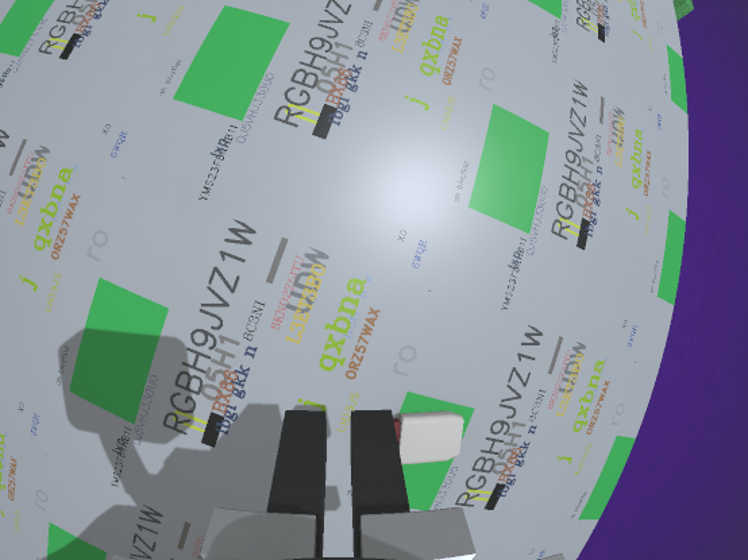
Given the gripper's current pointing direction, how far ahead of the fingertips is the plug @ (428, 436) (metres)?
0.030 m.
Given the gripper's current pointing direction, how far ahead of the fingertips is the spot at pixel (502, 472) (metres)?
0.034 m.
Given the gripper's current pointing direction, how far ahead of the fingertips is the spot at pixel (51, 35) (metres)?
0.083 m.
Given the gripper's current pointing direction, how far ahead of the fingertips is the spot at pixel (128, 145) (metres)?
0.067 m.
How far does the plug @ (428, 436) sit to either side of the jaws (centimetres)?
4.1 cm to the right.
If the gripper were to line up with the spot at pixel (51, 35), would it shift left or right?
Left.
